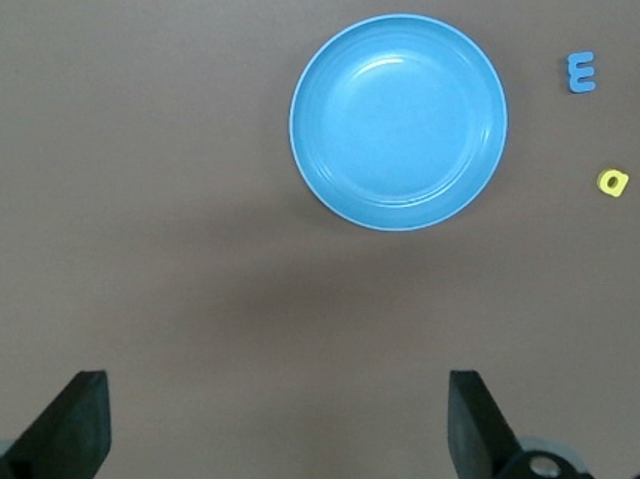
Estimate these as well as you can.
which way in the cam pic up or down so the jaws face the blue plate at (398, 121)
up
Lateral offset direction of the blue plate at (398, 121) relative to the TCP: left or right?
right
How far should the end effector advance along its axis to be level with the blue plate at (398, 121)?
about 38.3 centimetres
